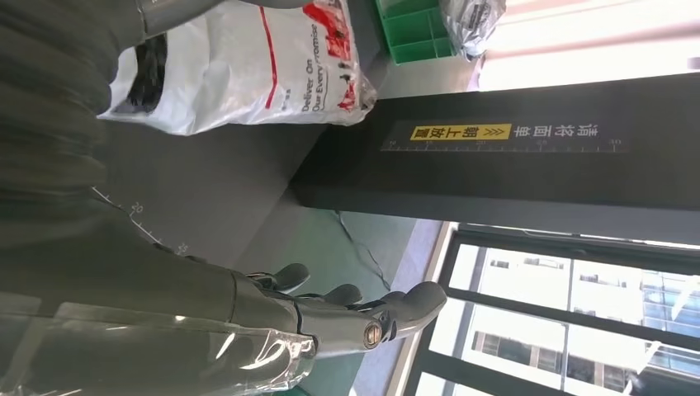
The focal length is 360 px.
Looking at this photo, what's the depth of pixel (318, 287) in millimeters? Roughly is fine.

Estimated at 438 mm.

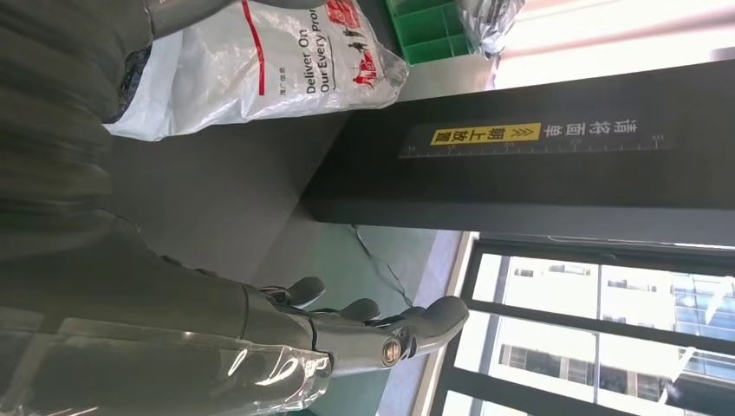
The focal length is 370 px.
Looking at this photo, what's the depth of pixel (215, 39) in millimeters? Roughly is fine.

Estimated at 197 mm.

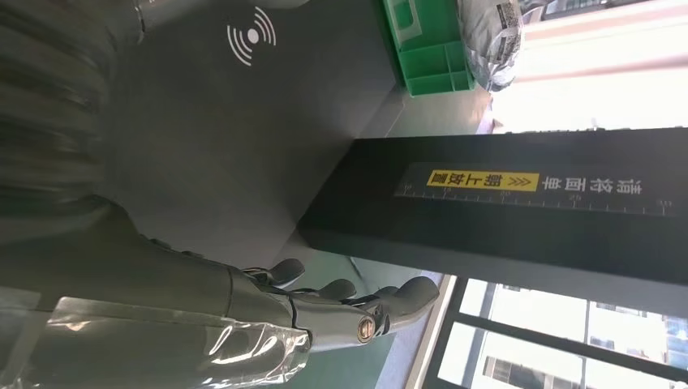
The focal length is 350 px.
Looking at this photo, what's the depth of pixel (248, 261) in millimeters? Roughly is fine.

Estimated at 282 mm.

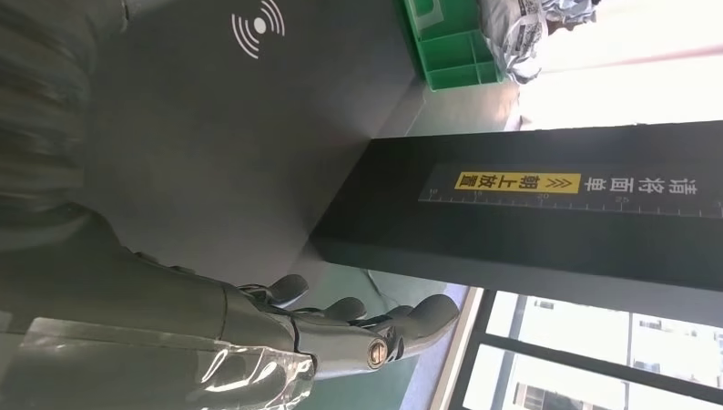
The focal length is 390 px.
Looking at this photo, what's the depth of pixel (90, 199) in millimeters? Roughly is fine.

Estimated at 187 mm.

